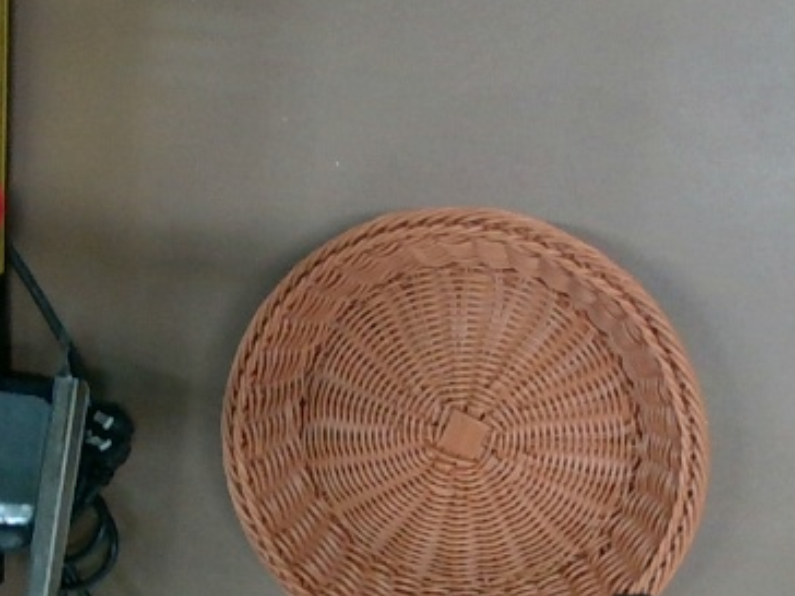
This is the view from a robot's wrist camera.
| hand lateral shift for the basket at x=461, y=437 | Right 0.007 metres. |
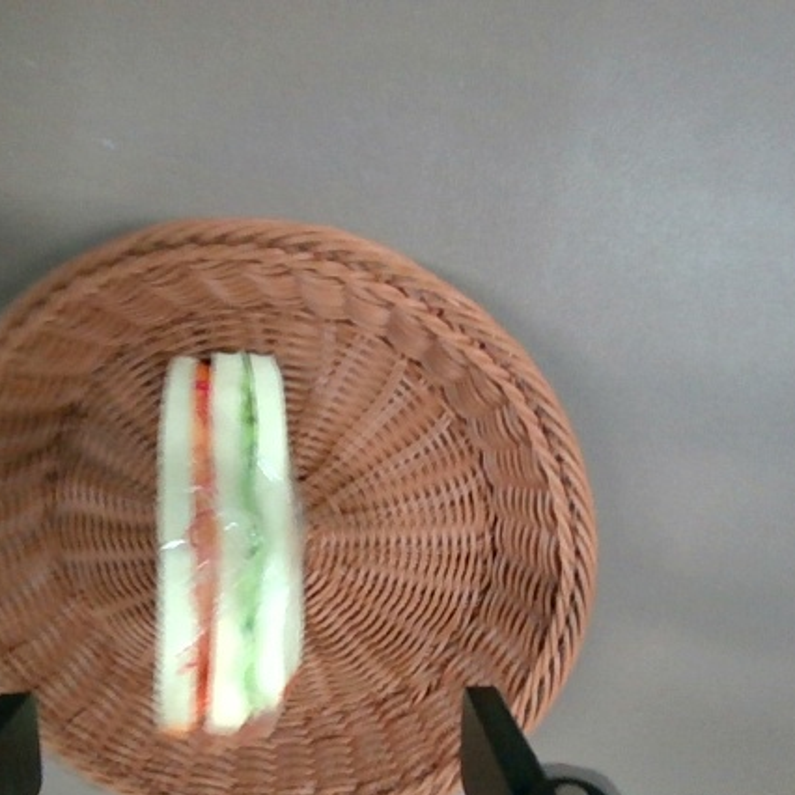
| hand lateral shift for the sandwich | Left 0.035 metres. |
